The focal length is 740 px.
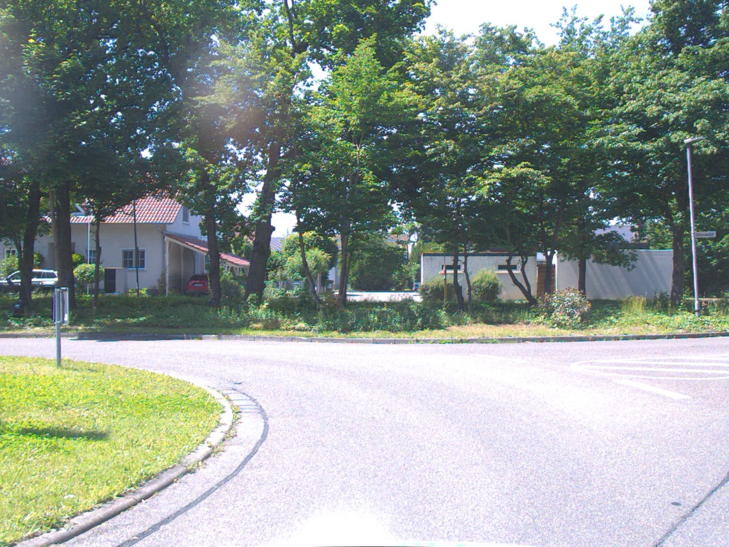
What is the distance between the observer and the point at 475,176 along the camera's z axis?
20711 mm

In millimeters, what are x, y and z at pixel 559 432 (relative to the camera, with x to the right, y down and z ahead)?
(1864, 1449, 7021)

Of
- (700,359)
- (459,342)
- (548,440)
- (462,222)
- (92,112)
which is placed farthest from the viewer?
(92,112)

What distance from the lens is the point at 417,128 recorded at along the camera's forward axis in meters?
22.8

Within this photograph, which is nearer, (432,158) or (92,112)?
(432,158)

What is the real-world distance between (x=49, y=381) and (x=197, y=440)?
3580 millimetres

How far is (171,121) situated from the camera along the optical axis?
23.3 m

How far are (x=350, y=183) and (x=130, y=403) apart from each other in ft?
58.6

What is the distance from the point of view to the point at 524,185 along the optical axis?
24.5 m

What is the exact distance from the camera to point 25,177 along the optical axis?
24.6 meters

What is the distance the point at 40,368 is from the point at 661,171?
19.6 metres

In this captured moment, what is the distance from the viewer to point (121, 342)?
17727 mm

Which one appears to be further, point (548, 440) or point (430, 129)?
point (430, 129)

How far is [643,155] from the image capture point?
25.6 m

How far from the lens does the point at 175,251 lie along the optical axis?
44585mm

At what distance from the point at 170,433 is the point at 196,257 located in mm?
43393

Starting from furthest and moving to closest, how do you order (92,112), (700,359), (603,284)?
(603,284), (92,112), (700,359)

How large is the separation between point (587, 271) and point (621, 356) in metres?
24.6

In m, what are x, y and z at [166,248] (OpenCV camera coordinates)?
(-11.53, -1.37, 42.88)

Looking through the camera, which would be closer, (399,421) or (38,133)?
(399,421)

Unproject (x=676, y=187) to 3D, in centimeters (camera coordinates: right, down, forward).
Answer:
(1059, -278, 2489)

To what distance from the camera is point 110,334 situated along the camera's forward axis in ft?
63.5

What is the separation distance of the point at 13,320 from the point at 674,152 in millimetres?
20234
